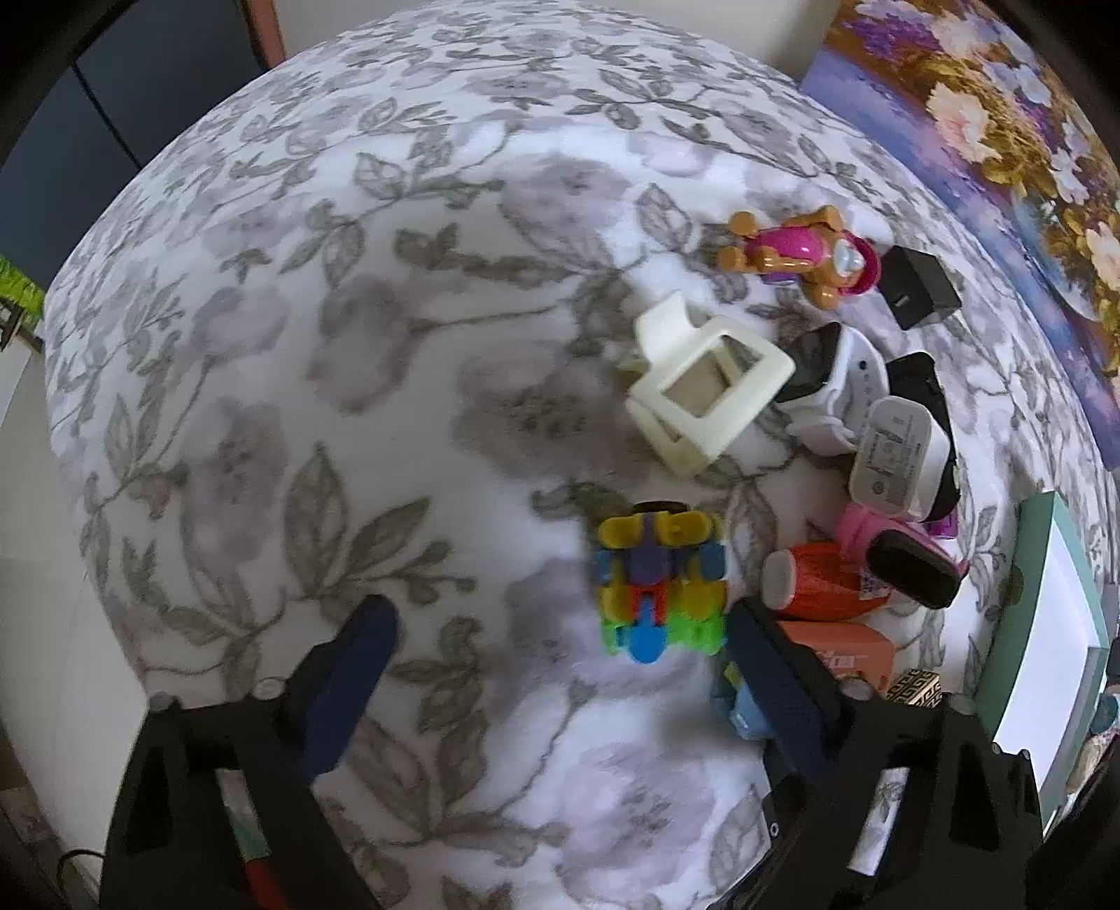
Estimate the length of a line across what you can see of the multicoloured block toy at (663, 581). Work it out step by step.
Real size ≈ 3.4 cm
Endpoints: (599, 585), (723, 579)
Apparent size = √((723 − 599)² + (585 − 579)²) = 124 px
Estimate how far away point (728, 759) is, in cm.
12.3
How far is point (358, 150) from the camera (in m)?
0.18
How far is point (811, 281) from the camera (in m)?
0.16
